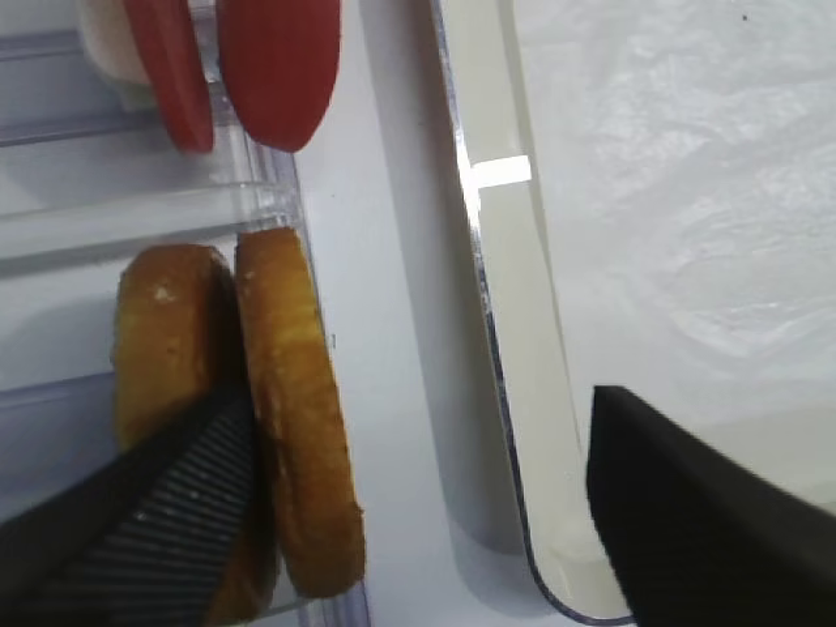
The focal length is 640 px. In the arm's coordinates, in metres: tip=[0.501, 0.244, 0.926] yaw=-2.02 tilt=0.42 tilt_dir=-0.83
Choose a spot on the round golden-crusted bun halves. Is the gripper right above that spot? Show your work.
Round golden-crusted bun halves: pixel (293, 418)
Where the gripper would land: (369, 366)
Gap right in the image ≈ -0.024 m
Gap up in the image ≈ 0.002 m
Image right, in the arm's axes = (cos(yaw), sin(yaw)) = (cos(-2.02), sin(-2.02)) = (-0.434, -0.901)
Image up, in the arm's axes = (-sin(yaw), cos(yaw)) = (0.901, -0.434)
Move = gap right * image right + gap up * image up = -0.024 * (-0.434, -0.901) + 0.002 * (0.901, -0.434) = (0.012, 0.021) m
New position = tip + move = (0.501, 0.244) + (0.012, 0.021) = (0.513, 0.265) m
Distance to move = sqrt(0.012^2 + 0.021^2) = 0.024 m
Lined up (within 0.02 m)? 0.024 >= 0.02, so no
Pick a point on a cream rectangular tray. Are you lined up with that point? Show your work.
Cream rectangular tray: pixel (503, 274)
Where the gripper would land: (369, 366)
Gap right in the image ≈ 0.050 m
Gap up in the image ≈ 0.033 m
Image right, in the arm's axes = (cos(yaw), sin(yaw)) = (cos(-2.02), sin(-2.02)) = (-0.434, -0.901)
Image up, in the arm's axes = (-sin(yaw), cos(yaw)) = (0.901, -0.434)
Move = gap right * image right + gap up * image up = 0.050 * (-0.434, -0.901) + 0.033 * (0.901, -0.434) = (0.008, -0.059) m
New position = tip + move = (0.501, 0.244) + (0.008, -0.059) = (0.509, 0.185) m
Distance to move = sqrt(0.008^2 + (-0.059)^2) = 0.060 m
Lined up (within 0.02 m)? 0.060 >= 0.02, so no
